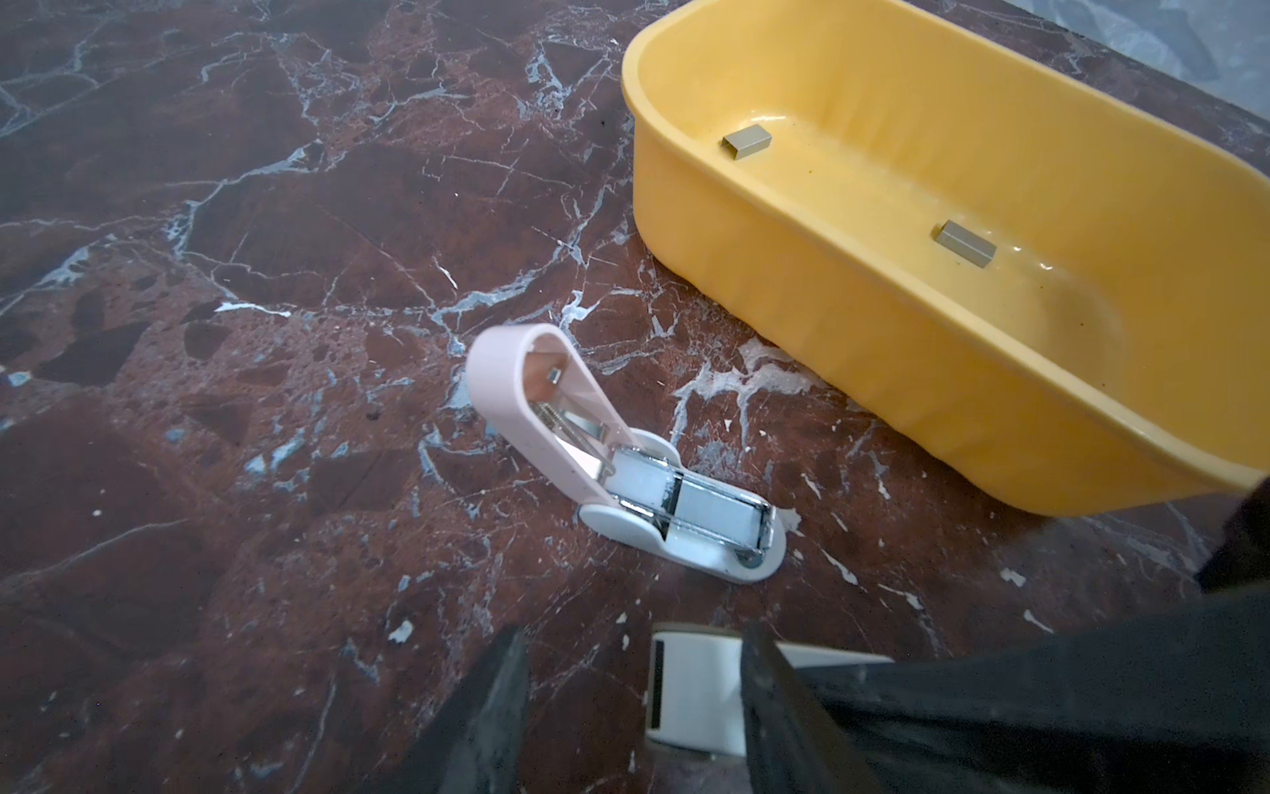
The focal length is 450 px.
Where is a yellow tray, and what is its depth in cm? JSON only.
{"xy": [1126, 302], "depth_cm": 20.6}
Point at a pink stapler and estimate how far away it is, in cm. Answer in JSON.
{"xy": [659, 508], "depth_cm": 13.6}
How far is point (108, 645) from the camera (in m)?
0.122
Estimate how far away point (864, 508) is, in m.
0.163
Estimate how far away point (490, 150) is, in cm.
23.1
